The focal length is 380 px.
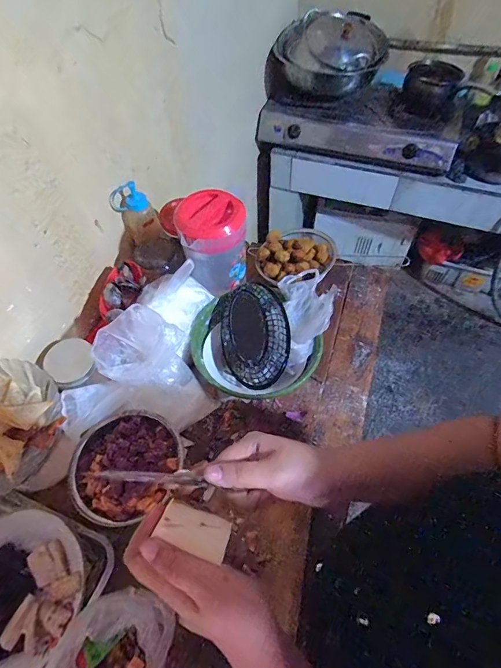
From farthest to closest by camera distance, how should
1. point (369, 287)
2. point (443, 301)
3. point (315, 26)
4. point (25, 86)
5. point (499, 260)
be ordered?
point (443, 301) → point (499, 260) → point (315, 26) → point (369, 287) → point (25, 86)

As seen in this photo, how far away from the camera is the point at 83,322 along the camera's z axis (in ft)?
2.71

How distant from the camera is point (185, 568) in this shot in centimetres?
26.8

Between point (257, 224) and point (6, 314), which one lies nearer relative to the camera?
point (6, 314)

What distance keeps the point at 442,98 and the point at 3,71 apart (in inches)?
54.44

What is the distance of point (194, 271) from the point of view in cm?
75.4

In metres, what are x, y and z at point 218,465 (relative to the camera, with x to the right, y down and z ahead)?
(-0.025, 0.106, 0.303)

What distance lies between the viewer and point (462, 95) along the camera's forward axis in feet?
4.37

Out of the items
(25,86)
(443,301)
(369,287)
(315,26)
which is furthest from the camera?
(443,301)

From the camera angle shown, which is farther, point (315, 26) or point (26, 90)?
point (315, 26)

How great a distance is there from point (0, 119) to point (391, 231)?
1.51 meters

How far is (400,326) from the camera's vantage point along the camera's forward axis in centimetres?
170.1

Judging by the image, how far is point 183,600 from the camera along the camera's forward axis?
0.864 feet

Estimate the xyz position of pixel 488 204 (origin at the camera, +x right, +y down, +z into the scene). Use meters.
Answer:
(0.862, -0.468, 1.365)

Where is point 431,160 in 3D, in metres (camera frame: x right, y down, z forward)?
(0.644, -0.615, 1.338)

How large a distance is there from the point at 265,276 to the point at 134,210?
1.003 ft

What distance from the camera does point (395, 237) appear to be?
1.70 metres

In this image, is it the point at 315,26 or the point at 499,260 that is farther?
the point at 499,260

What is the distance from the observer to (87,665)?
1.567ft

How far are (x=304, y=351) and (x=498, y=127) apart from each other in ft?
4.21

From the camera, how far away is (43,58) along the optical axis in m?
0.57

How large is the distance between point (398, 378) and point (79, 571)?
1349 millimetres

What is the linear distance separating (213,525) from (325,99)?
4.962 feet
